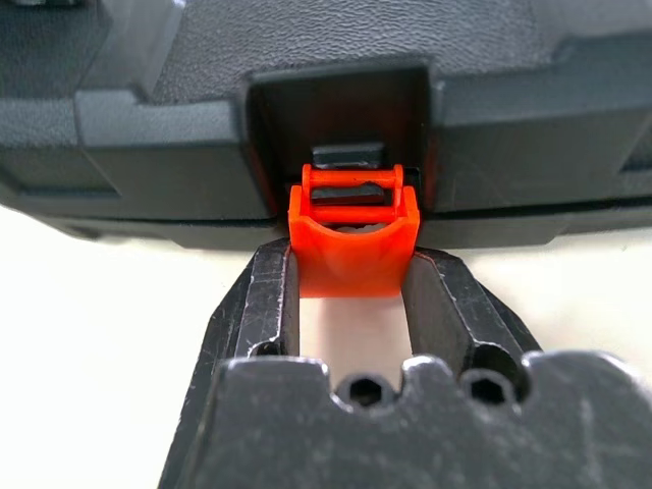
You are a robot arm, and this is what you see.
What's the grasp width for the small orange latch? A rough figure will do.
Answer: 3 cm
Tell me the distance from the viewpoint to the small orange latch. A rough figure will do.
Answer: 8 cm
